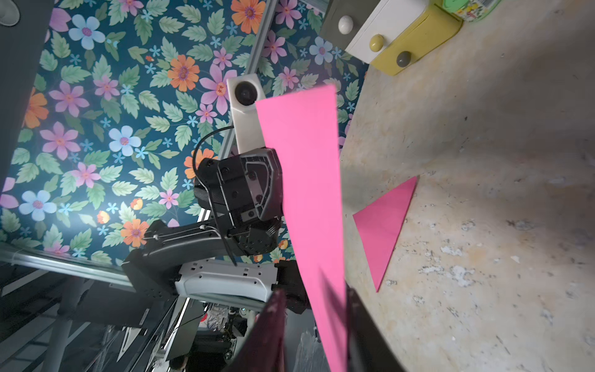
Quick check: fingertips to the paper at (379, 220), along the approach axis, how far (cm)? Tell me briefly. I'd say 28.3 centimetres.
Q: lateral offset of the paper at (379, 220) from the end effector's fingertips. (in cm) Tell me briefly. Approximately 14.3 centimetres right.
